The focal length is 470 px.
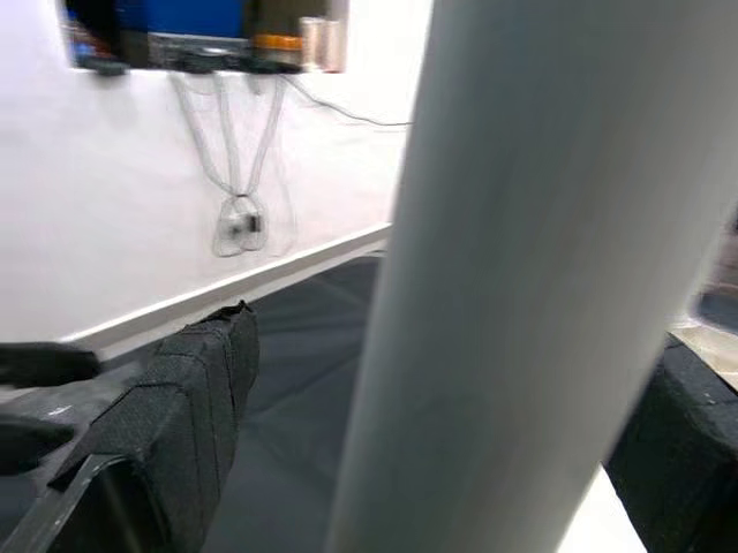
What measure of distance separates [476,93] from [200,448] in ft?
0.212

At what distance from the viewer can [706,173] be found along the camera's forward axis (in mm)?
56

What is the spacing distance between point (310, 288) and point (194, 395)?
505 millimetres

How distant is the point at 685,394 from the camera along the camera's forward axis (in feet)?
0.220

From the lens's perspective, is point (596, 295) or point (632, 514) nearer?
point (596, 295)

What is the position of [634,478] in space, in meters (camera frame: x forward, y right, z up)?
(0.076, 0.043, -0.034)

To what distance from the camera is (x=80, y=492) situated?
5.5 centimetres

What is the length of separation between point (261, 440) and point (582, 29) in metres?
0.347

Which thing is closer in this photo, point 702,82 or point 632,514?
point 702,82

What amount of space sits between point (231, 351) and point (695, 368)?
0.257 ft

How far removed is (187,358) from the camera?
0.076 metres

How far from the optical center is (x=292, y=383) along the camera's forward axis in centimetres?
40.8

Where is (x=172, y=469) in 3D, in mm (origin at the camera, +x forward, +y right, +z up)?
(64, -28, -27)

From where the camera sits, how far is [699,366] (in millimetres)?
73

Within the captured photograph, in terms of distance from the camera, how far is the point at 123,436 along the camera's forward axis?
0.200ft

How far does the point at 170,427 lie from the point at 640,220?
0.219 feet

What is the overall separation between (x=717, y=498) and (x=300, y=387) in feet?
1.198

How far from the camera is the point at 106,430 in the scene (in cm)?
6.2

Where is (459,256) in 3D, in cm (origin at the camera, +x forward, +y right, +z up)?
(6.2, 1.2, 0.2)

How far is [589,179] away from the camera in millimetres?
55

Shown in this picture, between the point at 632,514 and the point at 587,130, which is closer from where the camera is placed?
the point at 587,130
